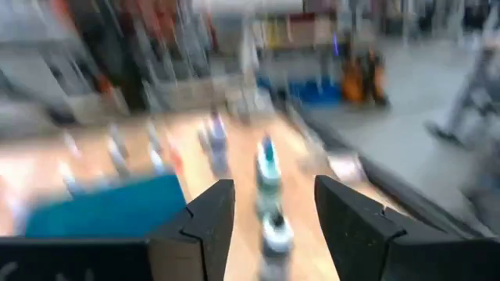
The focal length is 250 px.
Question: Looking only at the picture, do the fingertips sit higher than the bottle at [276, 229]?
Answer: Yes

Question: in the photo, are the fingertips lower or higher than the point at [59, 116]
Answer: Lower

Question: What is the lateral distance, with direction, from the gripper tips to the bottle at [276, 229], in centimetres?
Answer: Right: 1.6cm

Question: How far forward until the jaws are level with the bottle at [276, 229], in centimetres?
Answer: Around 11.5cm

